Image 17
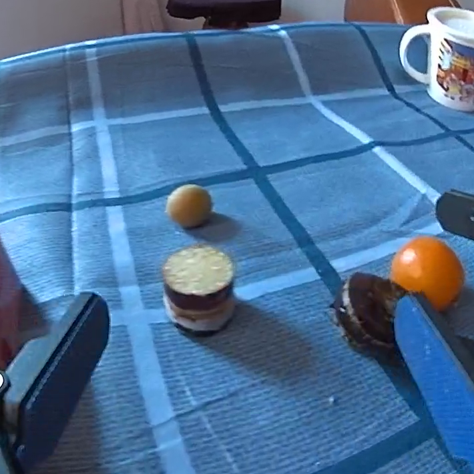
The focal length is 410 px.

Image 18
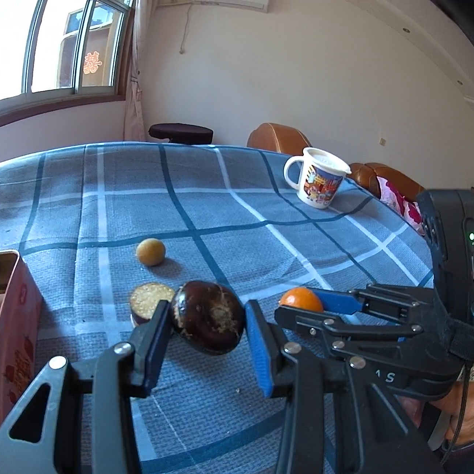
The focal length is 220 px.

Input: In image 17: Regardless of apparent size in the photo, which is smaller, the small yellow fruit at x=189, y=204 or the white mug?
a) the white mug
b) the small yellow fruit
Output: b)
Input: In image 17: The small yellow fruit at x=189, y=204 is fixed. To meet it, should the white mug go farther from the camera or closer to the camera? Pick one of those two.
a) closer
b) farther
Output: a)
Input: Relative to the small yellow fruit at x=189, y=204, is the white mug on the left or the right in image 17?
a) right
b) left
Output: a)
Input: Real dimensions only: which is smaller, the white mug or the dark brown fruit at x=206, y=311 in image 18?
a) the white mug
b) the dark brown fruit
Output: b)
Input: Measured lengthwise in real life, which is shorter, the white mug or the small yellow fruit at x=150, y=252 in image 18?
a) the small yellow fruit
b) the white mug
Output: a)
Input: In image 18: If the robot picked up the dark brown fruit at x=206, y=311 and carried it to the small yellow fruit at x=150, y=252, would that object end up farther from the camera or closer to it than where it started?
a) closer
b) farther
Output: b)
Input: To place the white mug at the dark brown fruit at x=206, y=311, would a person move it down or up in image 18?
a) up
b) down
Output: b)
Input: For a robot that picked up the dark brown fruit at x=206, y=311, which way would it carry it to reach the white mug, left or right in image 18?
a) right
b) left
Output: a)
